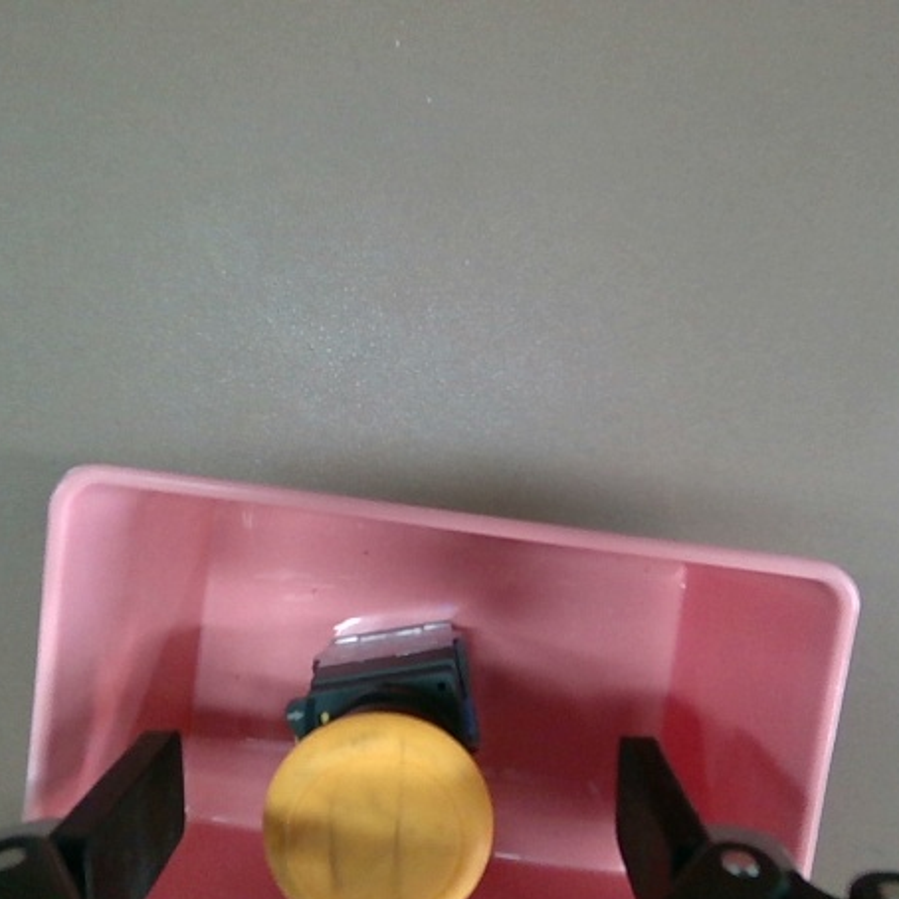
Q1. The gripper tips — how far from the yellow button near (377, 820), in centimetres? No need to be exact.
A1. 4 cm.

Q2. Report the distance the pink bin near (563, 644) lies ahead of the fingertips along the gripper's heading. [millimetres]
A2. 44 mm.

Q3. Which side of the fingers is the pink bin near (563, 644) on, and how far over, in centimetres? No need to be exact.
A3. Right: 4 cm.

